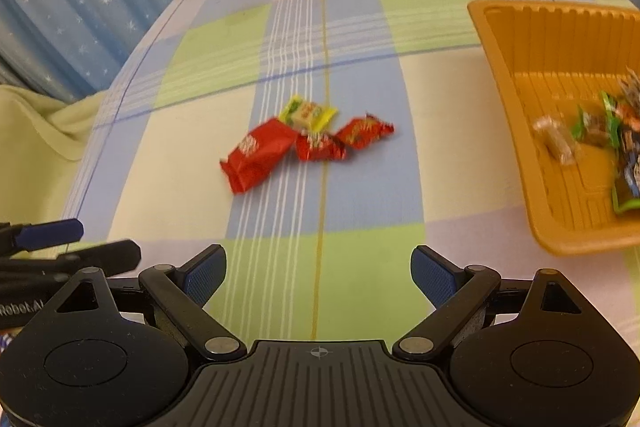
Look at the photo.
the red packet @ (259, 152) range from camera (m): 0.250
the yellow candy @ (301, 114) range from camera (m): 0.281
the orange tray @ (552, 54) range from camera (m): 0.230
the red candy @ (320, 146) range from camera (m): 0.245
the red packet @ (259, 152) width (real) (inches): 1.4
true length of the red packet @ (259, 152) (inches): 2.5
